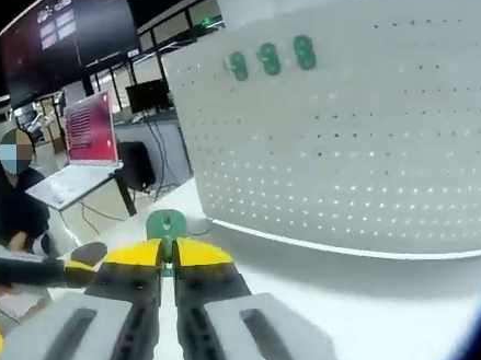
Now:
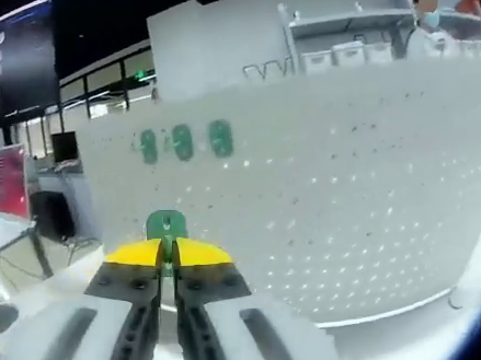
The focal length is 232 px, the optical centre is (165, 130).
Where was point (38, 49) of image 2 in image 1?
[111, 1]
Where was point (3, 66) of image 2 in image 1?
[77, 22]
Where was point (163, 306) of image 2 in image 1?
[249, 233]
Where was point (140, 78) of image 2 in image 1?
[208, 25]
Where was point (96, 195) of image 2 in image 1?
[189, 122]
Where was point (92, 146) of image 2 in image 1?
[182, 75]
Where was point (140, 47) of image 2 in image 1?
out of view
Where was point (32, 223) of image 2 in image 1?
[119, 165]
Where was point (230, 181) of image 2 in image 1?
[316, 92]
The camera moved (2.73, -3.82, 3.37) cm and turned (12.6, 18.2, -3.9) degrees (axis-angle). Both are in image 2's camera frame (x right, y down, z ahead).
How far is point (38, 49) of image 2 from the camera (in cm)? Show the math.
In image 1: (111, 1)
Lens distortion: too large to triangulate
Depth by eye ≈ 53.7 cm
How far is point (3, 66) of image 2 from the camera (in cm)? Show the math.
In image 1: (77, 22)
Lens distortion: too large to triangulate
Depth by eye ≈ 53.6 cm
